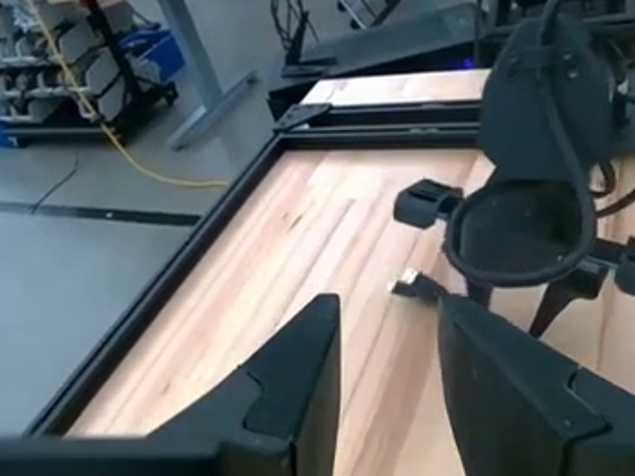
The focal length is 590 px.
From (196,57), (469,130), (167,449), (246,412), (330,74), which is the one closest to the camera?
(167,449)

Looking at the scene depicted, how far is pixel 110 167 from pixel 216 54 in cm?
111.8

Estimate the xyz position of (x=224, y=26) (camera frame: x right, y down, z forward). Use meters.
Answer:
(-0.645, -1.468, 4.085)

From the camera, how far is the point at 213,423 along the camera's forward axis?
6.2 centimetres

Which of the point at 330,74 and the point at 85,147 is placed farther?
the point at 85,147

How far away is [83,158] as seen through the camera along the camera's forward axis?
3.186 meters

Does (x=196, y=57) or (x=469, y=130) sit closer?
(x=469, y=130)

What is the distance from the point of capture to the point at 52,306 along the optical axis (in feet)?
7.217

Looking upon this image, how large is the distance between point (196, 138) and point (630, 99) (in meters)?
2.661

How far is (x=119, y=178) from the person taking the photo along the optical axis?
288.8cm

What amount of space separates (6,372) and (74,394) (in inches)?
67.30

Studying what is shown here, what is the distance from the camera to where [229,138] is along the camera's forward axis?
2926 millimetres

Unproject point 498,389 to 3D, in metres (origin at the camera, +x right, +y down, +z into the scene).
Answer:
(0.024, 0.020, 0.076)

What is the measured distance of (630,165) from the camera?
54.1 centimetres

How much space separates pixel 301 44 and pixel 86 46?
6.208 feet

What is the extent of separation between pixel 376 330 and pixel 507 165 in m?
0.224

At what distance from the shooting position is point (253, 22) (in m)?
3.983

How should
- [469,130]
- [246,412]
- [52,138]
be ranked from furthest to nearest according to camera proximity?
[52,138] → [469,130] → [246,412]

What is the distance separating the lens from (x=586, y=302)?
0.439m

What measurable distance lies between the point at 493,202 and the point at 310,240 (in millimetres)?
296

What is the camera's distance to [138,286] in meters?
2.153

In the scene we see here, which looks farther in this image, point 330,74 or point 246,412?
point 330,74

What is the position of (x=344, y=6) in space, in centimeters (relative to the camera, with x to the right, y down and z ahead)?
(15.8, -132.3, 333.5)
